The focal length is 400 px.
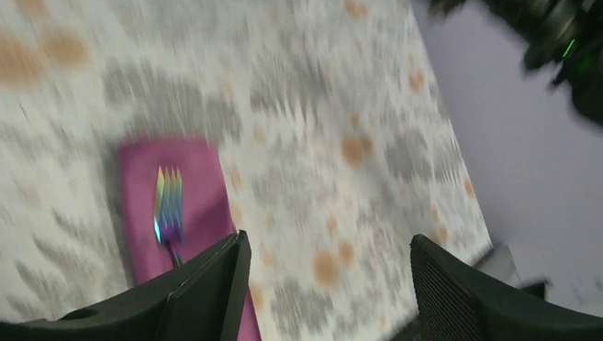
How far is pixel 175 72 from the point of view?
0.375m

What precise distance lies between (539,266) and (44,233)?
867 mm

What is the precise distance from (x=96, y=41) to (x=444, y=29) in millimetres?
732

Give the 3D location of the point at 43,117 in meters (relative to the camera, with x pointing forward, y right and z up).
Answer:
(0.289, -0.178, 0.036)

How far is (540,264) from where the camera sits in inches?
31.07

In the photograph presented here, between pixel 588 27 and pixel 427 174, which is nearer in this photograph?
pixel 588 27

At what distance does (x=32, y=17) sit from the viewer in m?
0.306

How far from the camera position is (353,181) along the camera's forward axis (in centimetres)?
51.3

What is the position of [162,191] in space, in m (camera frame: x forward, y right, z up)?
(0.309, -0.105, -0.016)

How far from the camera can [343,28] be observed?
23.97 inches

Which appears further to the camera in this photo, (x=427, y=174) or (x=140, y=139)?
(x=427, y=174)

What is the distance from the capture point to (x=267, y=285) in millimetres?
372

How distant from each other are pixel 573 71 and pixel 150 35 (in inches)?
14.45

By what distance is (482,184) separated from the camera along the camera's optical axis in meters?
0.844

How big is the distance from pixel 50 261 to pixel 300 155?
0.864ft

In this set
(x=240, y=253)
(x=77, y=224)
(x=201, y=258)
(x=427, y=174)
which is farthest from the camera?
(x=427, y=174)

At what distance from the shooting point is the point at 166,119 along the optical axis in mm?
354

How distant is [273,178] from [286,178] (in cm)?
1.8

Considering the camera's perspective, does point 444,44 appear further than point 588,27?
Yes

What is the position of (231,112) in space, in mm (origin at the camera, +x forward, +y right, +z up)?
(406, -69, 58)

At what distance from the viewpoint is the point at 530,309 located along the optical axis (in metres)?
0.070

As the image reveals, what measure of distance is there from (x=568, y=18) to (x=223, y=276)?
34.1cm

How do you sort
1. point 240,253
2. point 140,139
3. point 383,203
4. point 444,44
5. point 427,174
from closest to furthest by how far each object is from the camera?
point 240,253
point 140,139
point 383,203
point 427,174
point 444,44
